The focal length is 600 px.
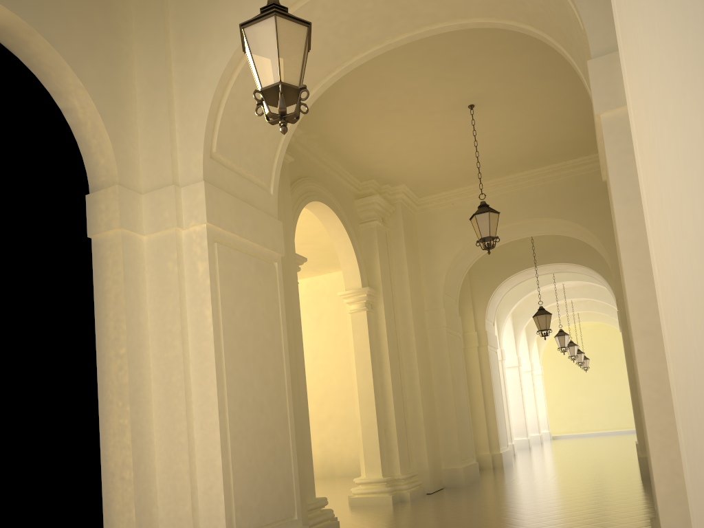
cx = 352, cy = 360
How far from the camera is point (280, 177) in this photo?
29.6 ft

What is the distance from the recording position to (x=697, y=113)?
0.55 meters

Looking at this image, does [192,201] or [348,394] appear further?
[348,394]

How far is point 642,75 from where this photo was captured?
1.00 metres

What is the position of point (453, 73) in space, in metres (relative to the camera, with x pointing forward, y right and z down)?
(9.01, 1.52, -4.29)

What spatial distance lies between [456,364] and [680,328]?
13262mm

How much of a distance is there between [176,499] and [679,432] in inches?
201

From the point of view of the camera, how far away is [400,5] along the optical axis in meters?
6.06

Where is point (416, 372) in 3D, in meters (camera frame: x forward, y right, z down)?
(12.77, 1.36, 0.27)

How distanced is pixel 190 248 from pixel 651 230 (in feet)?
17.2

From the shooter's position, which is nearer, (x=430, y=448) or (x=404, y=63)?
(x=404, y=63)

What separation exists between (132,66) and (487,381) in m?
13.5

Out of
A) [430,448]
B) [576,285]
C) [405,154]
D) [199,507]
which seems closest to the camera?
[199,507]

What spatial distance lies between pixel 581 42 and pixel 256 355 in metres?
4.15

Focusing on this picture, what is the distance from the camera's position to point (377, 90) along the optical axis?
30.4 feet

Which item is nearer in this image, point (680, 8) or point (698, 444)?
point (680, 8)

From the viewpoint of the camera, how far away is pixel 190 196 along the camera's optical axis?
19.5 feet

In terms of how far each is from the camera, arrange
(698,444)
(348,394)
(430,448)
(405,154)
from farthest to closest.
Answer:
(348,394), (430,448), (405,154), (698,444)

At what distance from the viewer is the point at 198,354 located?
5.83m

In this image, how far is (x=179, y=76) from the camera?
6.17 meters

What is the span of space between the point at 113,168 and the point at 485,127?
7.18 meters

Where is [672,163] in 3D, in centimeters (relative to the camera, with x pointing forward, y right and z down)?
(79, 42, -26)

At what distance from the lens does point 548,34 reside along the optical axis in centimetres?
581
